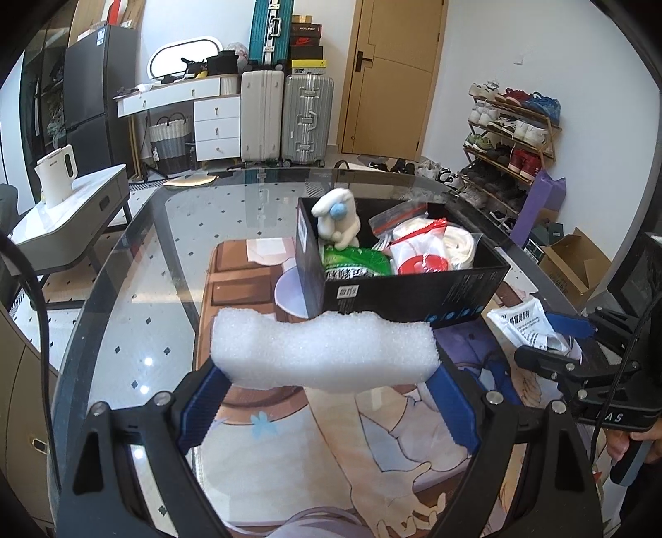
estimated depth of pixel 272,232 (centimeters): 32
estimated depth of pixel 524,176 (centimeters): 109
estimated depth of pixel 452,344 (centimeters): 21
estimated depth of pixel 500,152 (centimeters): 128
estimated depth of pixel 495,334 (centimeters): 22
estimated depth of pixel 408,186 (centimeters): 59
